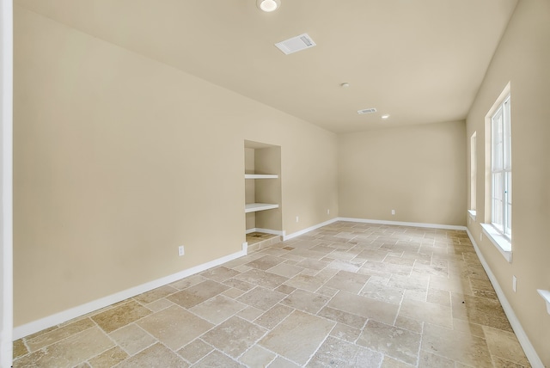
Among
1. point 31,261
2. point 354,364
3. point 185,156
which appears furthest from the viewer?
point 185,156

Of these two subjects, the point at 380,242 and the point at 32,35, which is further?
the point at 380,242

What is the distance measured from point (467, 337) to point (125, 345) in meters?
2.64

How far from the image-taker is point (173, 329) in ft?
7.12

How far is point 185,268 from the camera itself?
325 centimetres

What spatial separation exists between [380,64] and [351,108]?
1.89 metres

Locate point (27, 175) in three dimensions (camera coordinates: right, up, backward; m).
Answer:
(-2.00, 0.07, -2.09)

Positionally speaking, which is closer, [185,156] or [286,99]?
[185,156]

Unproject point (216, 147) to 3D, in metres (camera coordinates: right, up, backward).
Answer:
(-0.83, 0.51, -3.66)

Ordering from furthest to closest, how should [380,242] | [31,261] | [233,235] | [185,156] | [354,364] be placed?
[380,242] → [233,235] → [185,156] → [31,261] → [354,364]

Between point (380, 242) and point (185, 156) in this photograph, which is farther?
point (380, 242)

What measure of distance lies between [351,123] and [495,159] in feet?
10.7

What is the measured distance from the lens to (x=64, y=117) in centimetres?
229

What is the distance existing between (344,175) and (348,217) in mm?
1203

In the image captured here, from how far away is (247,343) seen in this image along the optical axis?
199cm

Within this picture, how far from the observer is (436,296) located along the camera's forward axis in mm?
2723

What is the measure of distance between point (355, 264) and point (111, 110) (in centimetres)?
354

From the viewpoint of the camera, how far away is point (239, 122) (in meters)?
4.05

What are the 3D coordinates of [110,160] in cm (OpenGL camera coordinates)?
(-163, 23, -257)

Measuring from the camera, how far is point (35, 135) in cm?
214

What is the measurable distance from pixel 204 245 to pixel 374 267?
2.34m

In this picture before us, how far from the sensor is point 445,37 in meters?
2.52

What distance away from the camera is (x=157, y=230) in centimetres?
296
